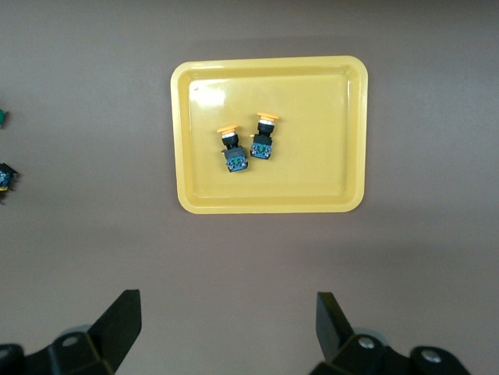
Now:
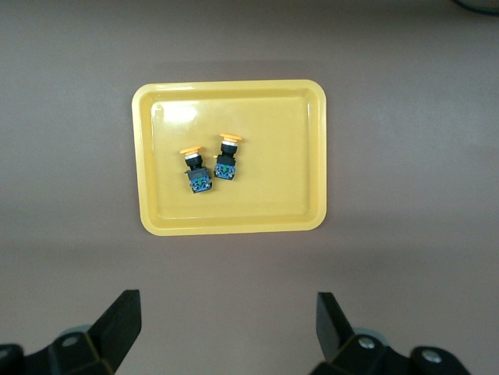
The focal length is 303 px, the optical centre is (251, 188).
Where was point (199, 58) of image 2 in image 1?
[238, 35]
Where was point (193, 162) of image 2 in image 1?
[230, 141]
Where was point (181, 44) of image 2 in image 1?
[219, 21]
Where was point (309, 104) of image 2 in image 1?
[349, 82]
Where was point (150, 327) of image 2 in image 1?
[185, 301]
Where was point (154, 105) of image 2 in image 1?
[192, 83]
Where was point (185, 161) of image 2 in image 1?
[222, 140]
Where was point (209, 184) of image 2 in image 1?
[245, 164]
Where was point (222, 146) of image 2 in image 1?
[259, 125]
